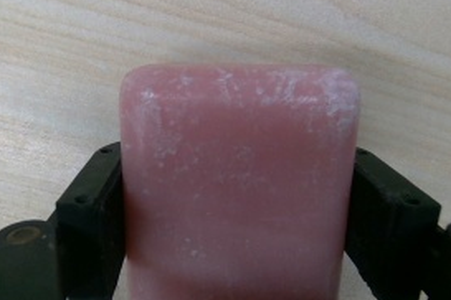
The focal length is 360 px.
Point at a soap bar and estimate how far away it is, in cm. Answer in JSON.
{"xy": [240, 131], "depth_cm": 7.1}
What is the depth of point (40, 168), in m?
0.111
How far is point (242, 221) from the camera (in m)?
0.075
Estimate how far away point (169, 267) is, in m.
0.079
